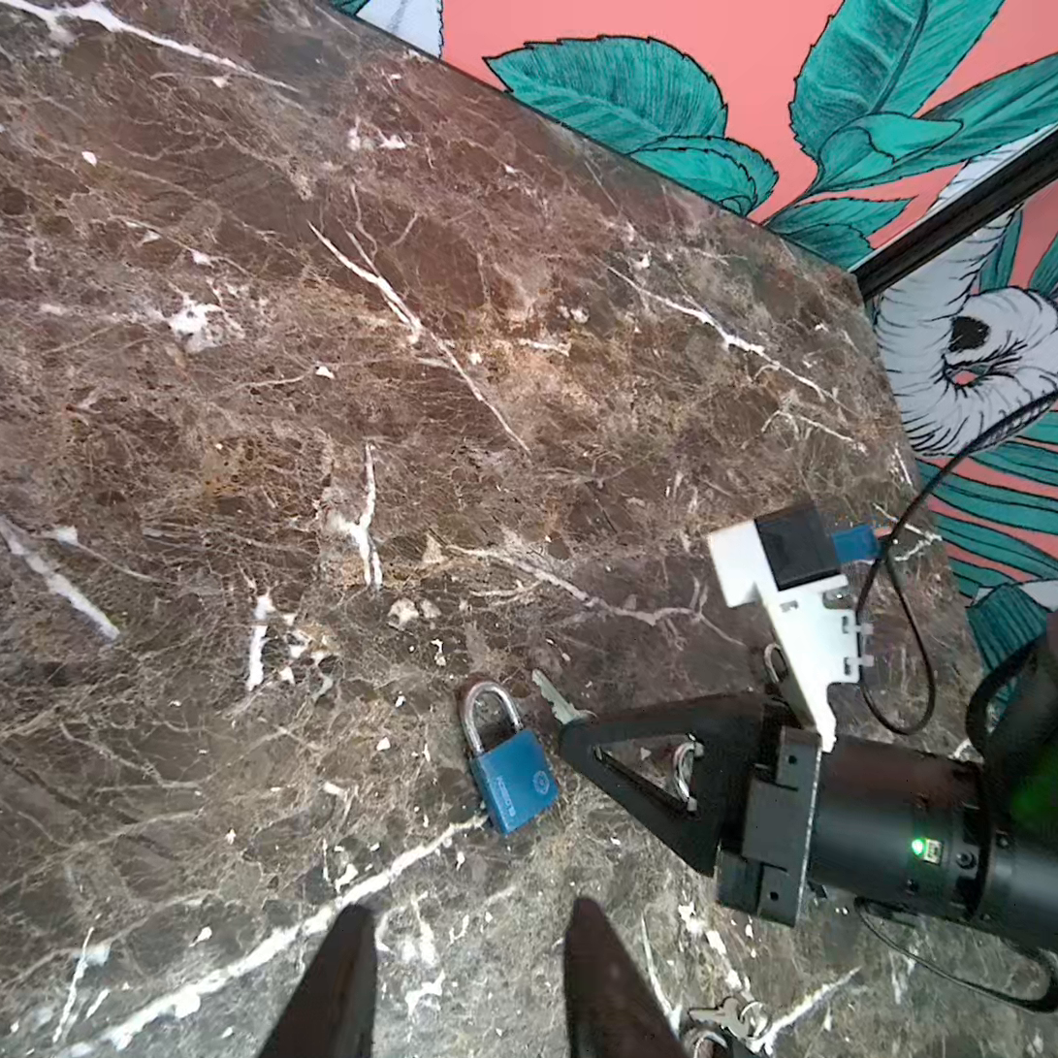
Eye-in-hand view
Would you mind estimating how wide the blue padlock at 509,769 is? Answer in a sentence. A gripper closing on the blue padlock at 509,769 needs an opening of about 0.036 meters.
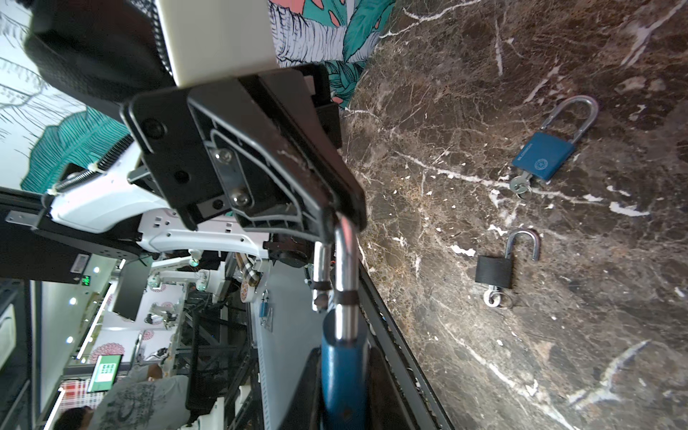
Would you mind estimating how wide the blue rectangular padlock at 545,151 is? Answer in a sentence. A gripper closing on the blue rectangular padlock at 545,151 needs an opening of about 0.037 meters.
